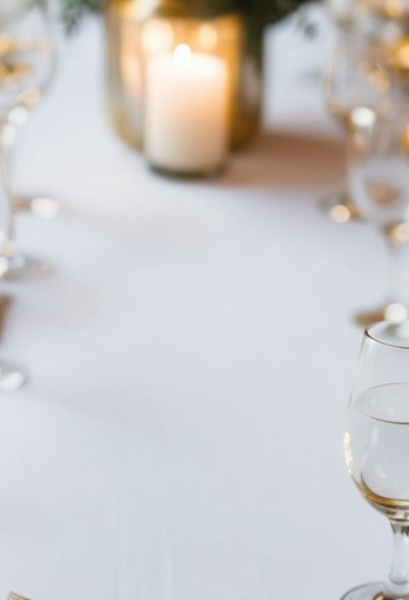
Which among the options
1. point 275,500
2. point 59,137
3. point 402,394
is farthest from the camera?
point 59,137

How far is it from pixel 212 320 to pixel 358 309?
0.15 meters

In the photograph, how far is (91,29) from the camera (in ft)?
8.73

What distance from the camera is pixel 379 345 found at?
0.92m

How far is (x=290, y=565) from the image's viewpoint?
992mm

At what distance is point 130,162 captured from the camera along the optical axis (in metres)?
1.90

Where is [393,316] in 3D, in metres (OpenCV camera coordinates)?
(0.19, 0.02, 1.41)

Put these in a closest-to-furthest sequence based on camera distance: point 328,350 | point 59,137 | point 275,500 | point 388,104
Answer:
point 275,500, point 328,350, point 388,104, point 59,137

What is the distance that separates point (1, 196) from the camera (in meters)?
1.27

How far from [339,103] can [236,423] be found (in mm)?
726

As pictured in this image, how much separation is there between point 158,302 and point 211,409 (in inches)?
10.1

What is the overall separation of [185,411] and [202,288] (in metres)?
0.30

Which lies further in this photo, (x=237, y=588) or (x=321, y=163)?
(x=321, y=163)

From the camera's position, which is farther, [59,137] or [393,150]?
[59,137]

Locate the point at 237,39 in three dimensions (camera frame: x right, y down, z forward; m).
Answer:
(0.04, -0.33, 1.83)

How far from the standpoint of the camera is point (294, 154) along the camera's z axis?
77.1 inches

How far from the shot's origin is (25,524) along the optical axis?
1039mm

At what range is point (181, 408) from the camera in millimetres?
1235

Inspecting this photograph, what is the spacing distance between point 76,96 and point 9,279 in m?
0.75

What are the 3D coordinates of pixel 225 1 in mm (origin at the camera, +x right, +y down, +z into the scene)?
(26, -367, 1801)

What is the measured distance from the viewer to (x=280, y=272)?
1.55 metres

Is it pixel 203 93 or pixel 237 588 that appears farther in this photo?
pixel 203 93

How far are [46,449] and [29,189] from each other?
692mm
